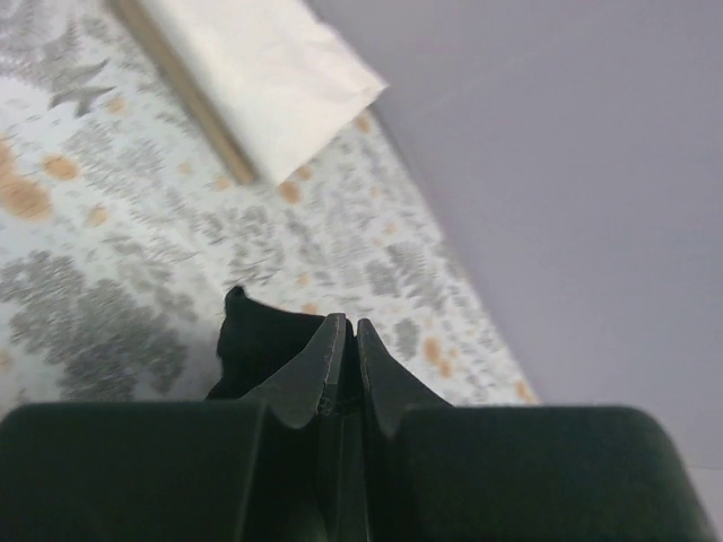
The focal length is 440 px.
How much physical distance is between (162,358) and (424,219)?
0.472 m

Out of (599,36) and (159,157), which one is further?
(599,36)

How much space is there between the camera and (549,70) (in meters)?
0.559

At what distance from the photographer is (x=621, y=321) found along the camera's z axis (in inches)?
28.16

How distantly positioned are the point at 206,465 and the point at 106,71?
0.465 m

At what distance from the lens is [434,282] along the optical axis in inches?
27.74

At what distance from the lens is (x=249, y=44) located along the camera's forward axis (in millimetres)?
452

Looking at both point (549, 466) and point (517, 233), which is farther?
point (517, 233)

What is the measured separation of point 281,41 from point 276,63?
37 millimetres

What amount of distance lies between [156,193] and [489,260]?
0.553 meters

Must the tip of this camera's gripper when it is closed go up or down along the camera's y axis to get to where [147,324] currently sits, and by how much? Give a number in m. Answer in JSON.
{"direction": "down", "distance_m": 0.024}

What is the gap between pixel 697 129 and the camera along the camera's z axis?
520mm

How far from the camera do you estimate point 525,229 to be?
0.702 m

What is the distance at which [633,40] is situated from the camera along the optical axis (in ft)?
1.642

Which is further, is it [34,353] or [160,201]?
[160,201]

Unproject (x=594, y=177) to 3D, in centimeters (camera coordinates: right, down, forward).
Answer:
(33.5, -13.5, 60.8)

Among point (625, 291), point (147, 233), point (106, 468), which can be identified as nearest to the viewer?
point (106, 468)

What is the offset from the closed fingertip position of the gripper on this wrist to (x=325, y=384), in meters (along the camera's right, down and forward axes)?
(-0.004, 0.005, -0.055)

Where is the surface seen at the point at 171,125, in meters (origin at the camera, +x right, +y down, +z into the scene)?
(-0.178, -0.146, 0.432)

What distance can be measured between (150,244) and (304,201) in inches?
7.87

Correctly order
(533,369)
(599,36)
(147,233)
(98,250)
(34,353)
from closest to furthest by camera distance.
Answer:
(34,353)
(98,250)
(147,233)
(599,36)
(533,369)

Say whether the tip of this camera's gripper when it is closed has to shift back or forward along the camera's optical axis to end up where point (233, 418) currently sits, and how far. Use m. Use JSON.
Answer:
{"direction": "back", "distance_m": 0.109}

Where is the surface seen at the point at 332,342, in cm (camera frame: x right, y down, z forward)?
(-0.5, 1.8, 11.6)

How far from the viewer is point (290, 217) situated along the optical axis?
518 mm

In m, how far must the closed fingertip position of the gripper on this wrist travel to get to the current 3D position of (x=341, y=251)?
0.421

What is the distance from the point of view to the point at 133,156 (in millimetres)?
399

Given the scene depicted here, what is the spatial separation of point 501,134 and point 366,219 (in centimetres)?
23.2
